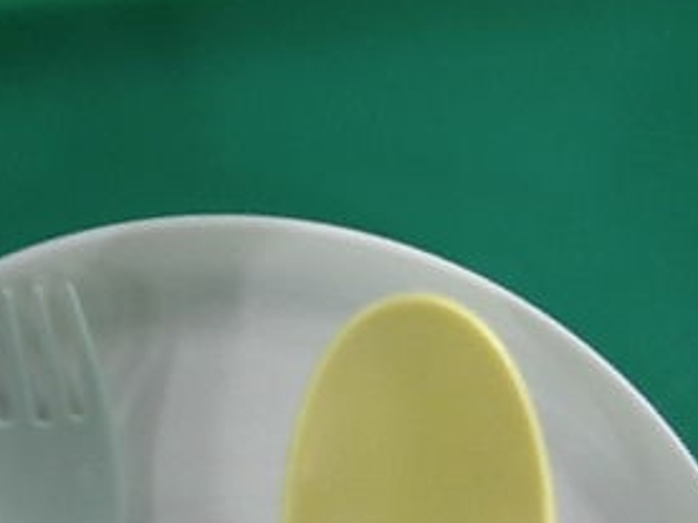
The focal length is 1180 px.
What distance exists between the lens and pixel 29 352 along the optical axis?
19.2cm

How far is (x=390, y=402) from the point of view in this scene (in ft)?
0.513

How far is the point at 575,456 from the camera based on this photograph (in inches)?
7.65

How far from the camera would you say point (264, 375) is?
0.649 ft

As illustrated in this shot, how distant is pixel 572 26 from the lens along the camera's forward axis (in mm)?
206

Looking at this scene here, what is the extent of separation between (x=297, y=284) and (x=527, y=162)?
4.8 centimetres

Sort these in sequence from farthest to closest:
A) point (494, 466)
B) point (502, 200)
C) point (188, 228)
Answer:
point (502, 200), point (188, 228), point (494, 466)

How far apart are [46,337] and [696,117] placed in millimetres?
118

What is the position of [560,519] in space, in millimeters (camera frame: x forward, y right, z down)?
(197, 35, 43)

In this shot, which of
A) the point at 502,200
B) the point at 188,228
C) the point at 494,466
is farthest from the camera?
the point at 502,200

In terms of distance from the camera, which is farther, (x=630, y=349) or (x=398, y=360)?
(x=630, y=349)

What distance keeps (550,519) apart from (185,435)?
7.1 centimetres

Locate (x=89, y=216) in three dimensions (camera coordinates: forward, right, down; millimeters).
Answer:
(205, -45, -8)

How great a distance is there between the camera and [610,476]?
0.637ft

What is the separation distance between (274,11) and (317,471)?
87mm

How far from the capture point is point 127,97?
204 mm

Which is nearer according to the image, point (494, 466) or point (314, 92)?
point (494, 466)

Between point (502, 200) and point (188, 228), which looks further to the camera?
point (502, 200)

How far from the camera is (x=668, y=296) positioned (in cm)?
20.9

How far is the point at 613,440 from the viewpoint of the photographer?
192 millimetres

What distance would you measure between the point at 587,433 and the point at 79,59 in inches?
4.21

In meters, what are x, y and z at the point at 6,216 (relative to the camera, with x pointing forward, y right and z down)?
(0.205, -0.060, -0.008)

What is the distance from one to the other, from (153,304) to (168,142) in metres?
0.030
